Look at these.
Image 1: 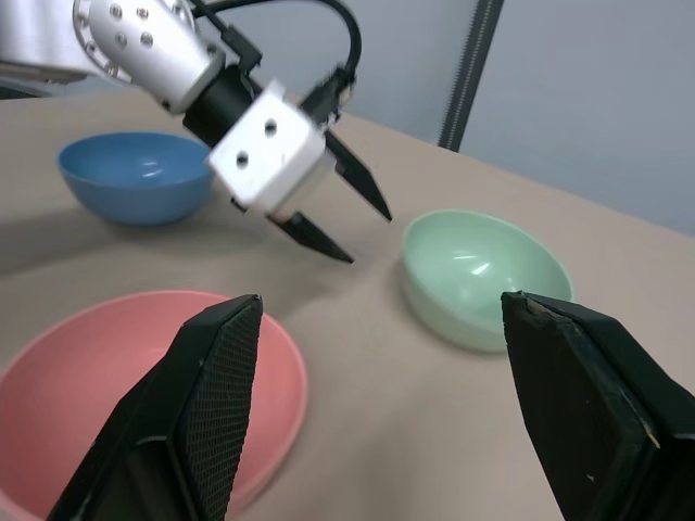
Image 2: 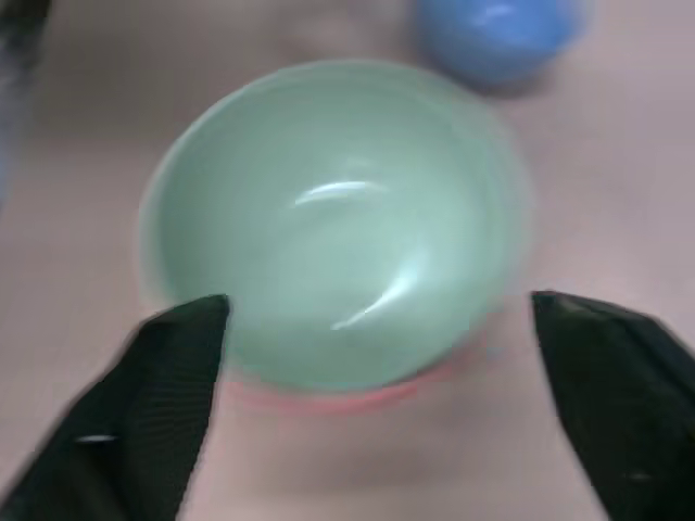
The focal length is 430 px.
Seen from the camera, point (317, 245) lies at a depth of 212mm.
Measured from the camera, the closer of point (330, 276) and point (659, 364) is point (659, 364).
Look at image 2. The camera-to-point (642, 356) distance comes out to 67mm.
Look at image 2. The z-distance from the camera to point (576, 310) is 82mm.
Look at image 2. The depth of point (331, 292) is 204mm.
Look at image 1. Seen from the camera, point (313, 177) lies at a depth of 221mm.
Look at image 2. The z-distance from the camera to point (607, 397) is 70mm.
